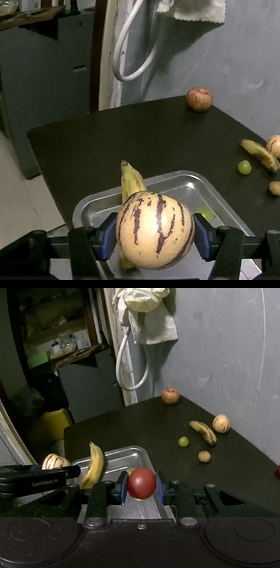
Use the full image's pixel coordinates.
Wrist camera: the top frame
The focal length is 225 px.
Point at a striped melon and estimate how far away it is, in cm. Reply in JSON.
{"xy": [155, 231], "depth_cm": 11.9}
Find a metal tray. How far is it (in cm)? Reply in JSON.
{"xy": [184, 183], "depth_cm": 35.3}
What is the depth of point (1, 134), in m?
1.45
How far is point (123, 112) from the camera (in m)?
0.49
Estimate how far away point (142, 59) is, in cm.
74.4
